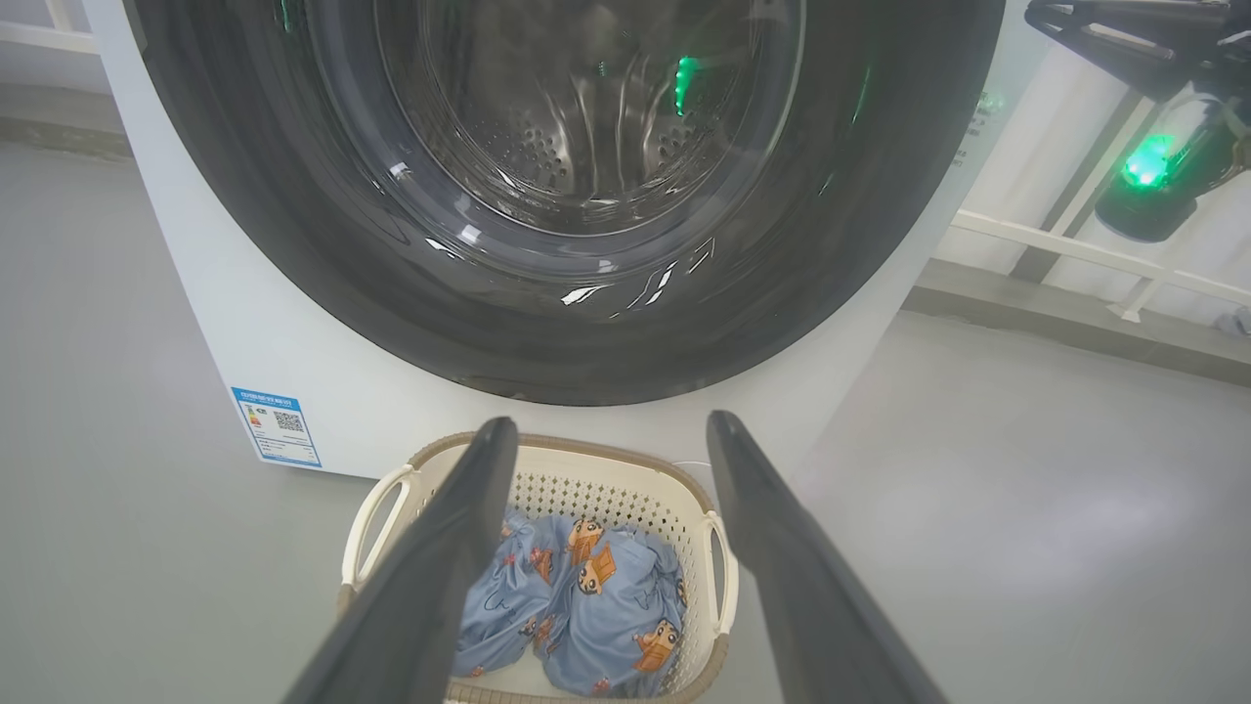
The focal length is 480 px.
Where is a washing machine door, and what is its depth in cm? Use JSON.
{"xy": [294, 244], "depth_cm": 33.5}
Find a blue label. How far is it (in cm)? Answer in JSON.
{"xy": [276, 427], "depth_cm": 49.9}
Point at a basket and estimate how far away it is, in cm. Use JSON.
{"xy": [625, 488], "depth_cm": 51.1}
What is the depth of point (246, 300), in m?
0.399
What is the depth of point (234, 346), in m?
0.432
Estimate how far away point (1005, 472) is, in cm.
82.2
